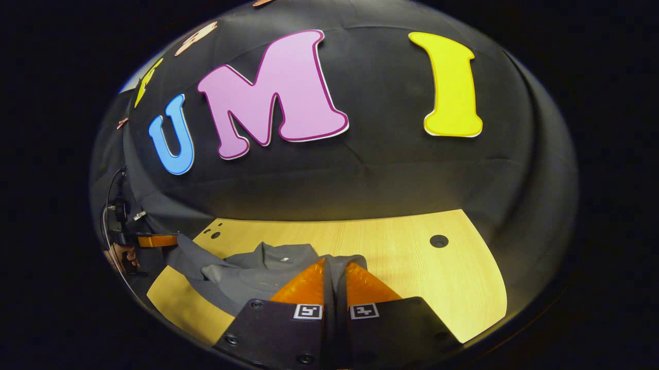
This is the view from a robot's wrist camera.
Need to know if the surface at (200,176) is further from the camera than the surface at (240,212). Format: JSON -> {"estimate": false}
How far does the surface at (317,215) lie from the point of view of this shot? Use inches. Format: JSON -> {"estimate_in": 20.3}
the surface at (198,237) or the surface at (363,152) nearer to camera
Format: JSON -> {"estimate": "surface at (363,152)"}
